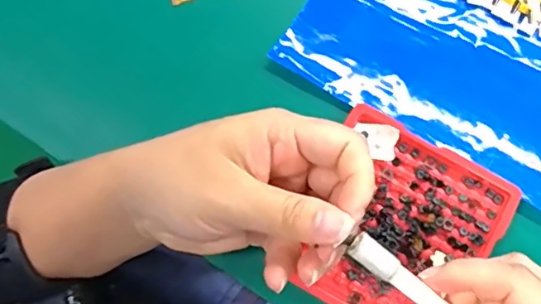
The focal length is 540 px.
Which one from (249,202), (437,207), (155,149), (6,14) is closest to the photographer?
(249,202)

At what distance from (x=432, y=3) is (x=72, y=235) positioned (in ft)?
0.742

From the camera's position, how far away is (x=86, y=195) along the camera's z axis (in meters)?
0.262

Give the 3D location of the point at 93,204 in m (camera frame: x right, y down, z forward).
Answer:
(-0.077, 0.023, 0.260)

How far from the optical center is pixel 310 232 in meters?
0.218

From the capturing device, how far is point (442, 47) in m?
0.303

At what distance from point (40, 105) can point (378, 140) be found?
20.6 centimetres

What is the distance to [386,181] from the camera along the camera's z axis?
28.6cm

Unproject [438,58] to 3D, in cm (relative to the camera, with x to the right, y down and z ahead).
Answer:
(9.7, -5.4, 30.2)

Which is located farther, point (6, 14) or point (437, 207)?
point (6, 14)

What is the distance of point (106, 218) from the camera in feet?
0.854

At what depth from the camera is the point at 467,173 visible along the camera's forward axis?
11.01 inches

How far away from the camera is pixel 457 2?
0.306m

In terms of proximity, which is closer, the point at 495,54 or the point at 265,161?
the point at 265,161

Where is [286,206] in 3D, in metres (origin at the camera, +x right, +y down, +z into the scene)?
(0.008, 0.022, 0.221)

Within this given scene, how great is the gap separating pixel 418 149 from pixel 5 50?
26.2 centimetres

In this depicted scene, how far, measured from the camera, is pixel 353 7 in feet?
1.032

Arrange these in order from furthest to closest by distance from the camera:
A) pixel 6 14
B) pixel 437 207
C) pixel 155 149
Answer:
pixel 6 14 → pixel 437 207 → pixel 155 149

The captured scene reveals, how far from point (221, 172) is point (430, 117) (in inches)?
5.06

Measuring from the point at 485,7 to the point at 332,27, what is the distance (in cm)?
9.1

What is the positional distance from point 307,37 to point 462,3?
9.3cm

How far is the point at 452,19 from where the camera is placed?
1.001 ft
